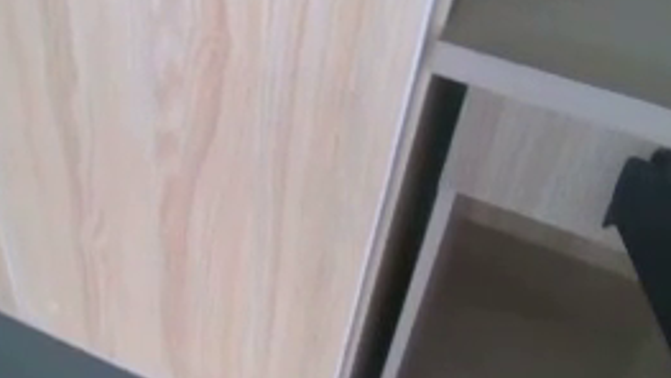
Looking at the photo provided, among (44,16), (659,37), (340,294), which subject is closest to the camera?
(659,37)

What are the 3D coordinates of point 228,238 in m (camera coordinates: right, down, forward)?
(-0.112, 0.052, 0.849)

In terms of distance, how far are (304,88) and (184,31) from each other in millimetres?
110

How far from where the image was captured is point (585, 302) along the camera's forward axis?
3.902 ft

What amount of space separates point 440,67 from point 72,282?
62.0cm

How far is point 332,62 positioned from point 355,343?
13.76 inches

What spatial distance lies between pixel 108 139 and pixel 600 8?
0.46 meters

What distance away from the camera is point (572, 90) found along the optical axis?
59.9cm

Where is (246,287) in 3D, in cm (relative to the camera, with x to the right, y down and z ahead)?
(-9.8, 10.6, 89.2)

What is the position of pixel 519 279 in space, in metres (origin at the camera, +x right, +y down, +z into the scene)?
(0.244, 0.126, 1.199)

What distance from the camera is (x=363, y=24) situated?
2.040ft

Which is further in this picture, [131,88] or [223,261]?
[223,261]

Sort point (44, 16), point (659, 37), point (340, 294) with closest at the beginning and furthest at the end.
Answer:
point (659, 37) → point (44, 16) → point (340, 294)

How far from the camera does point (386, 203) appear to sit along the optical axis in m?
0.73

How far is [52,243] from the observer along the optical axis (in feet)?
3.27

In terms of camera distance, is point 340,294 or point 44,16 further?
point 340,294

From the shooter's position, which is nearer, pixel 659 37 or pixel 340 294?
pixel 659 37

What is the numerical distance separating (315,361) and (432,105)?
14.94 inches

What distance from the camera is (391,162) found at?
69.7 cm

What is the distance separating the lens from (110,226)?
922mm

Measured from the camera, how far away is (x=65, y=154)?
86.5cm

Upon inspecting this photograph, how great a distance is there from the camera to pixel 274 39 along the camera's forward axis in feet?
2.16

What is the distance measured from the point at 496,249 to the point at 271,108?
0.61 metres
